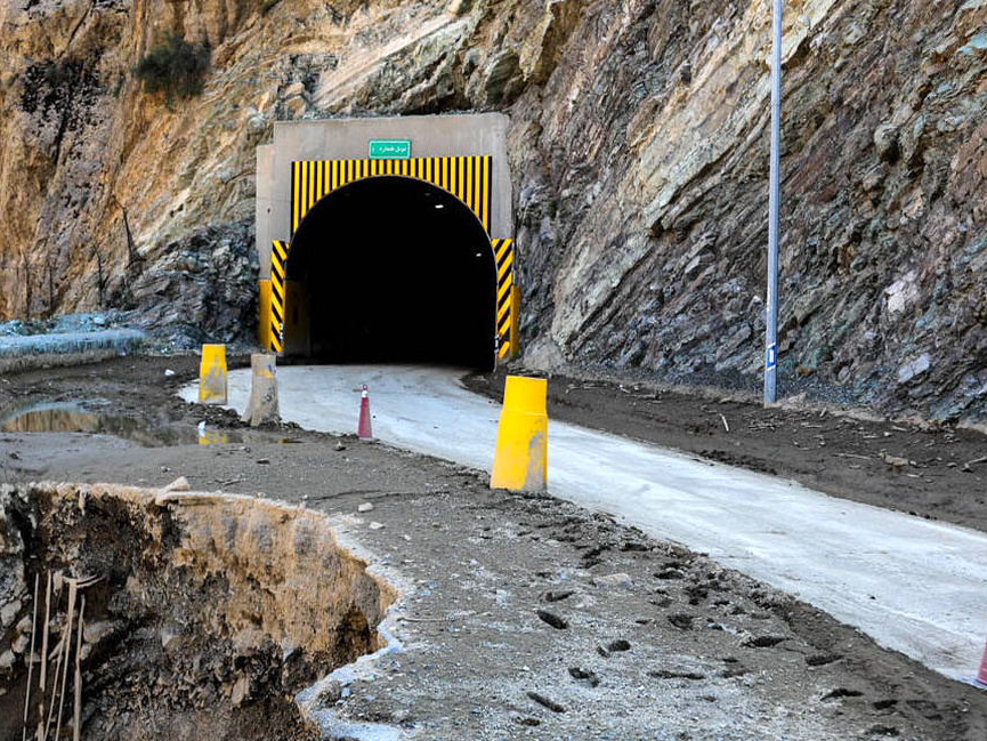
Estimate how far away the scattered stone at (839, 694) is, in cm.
384.4
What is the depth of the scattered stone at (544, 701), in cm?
359.8
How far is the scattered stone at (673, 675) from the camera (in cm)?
396.3
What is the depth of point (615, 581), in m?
5.234
